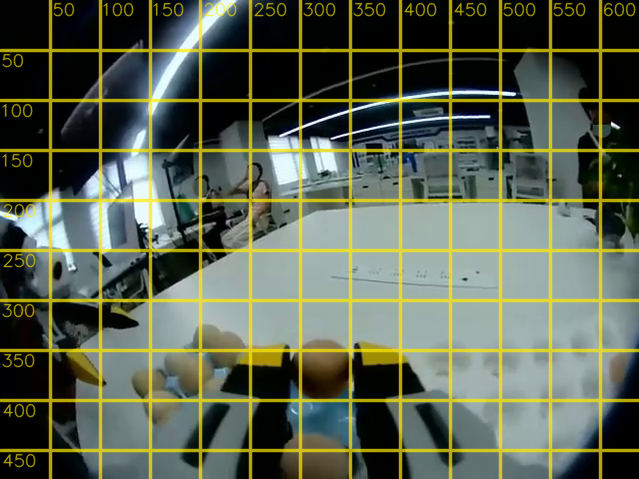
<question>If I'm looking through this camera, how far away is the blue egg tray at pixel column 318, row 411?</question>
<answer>I'd estimate 12.4 centimetres.</answer>
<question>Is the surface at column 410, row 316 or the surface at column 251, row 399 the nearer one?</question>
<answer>That would be the surface at column 251, row 399.</answer>
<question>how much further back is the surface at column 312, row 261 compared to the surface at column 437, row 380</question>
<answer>The surface at column 312, row 261 is 33.4 centimetres farther back.</answer>
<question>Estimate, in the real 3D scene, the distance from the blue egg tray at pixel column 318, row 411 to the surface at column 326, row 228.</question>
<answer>63.5 centimetres</answer>
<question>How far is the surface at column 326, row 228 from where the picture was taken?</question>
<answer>Somewhere near 72.9 centimetres.</answer>
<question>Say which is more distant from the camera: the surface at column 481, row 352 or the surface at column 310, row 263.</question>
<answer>Probably the surface at column 310, row 263.</answer>
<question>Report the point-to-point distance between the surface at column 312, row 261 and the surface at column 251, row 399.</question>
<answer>About 42.1 centimetres apart.</answer>
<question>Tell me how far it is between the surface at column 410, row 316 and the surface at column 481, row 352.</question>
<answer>They're about 10.5 centimetres apart.</answer>
